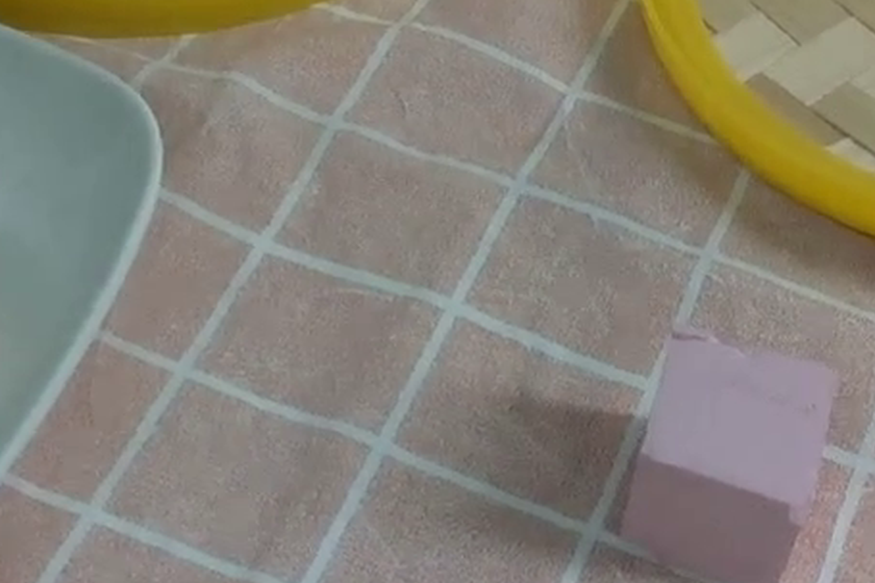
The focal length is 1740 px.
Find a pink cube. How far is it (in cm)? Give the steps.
Pixel: (745, 403)
Opposite edges: (696, 576), (760, 352)
Size in pixels = √((760 − 696)² + (576 − 352)²) = 233 px
Real size ≈ 4.8 cm
Depth = focal length × real size / size in pixels = 1740 × 4.8 / 233 = 35.8 cm
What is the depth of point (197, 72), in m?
0.437
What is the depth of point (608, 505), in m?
0.371
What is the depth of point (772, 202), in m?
0.427
